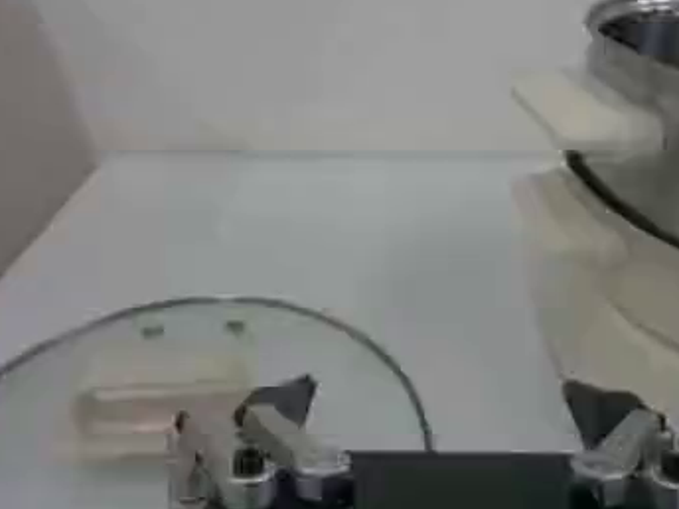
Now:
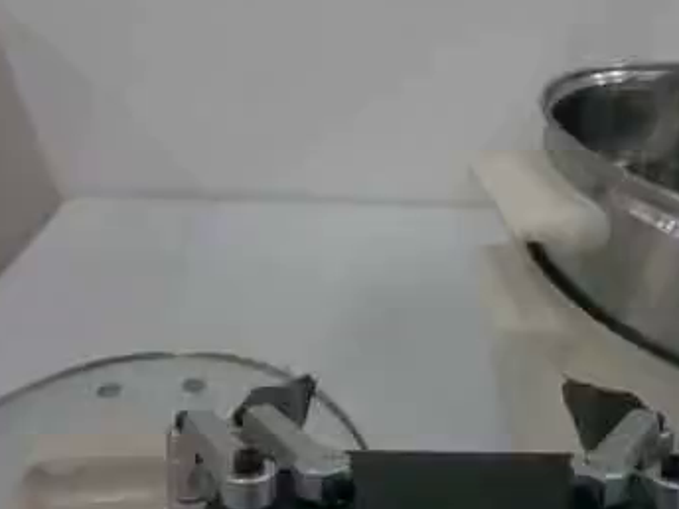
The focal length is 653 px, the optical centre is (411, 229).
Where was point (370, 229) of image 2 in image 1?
[404, 181]
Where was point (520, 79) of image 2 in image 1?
[554, 24]
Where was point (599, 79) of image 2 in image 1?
[645, 5]
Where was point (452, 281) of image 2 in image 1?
[489, 228]
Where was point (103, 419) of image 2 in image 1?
[147, 358]
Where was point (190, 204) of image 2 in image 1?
[223, 160]
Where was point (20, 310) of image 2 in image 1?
[62, 261]
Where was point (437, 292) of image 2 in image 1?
[474, 239]
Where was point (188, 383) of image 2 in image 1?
[230, 325]
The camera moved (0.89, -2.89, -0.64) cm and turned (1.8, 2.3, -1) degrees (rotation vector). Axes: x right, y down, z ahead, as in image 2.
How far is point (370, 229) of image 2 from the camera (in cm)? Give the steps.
Match in image 1: (404, 181)
Lens distortion: small
Without the rotation = (404, 181) rotated by (-1.8, -2.3, 1) degrees = (378, 201)
Disparity in y = 201 − 229 = -28 px
Pixels from centre = 201 − 229 = -28 px
Depth = (focal length × move down − pixels from centre × move ahead) ÷ disparity = (653 × (-2.89) − (-28) × (-0.64)) ÷ (-28) = (-1887.17 − 17.92) ÷ (-28) = -1905.09 ÷ (-28) = 68.0 cm
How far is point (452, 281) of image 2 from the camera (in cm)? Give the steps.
Match in image 1: (489, 228)
Lens distortion: small
Without the rotation = (489, 228) rotated by (-1.8, -2.3, 1) degrees = (462, 250)
Disparity in y = 250 − 281 = -31 px
Pixels from centre = 250 − 229 = 21 px
Depth = (focal length × move down − pixels from centre × move ahead) ÷ disparity = (653 × (-2.89) − 21 × (-0.64)) ÷ (-31) = (-1887.17 − (-13.44)) ÷ (-31) = -1873.73 ÷ (-31) = 60.4 cm
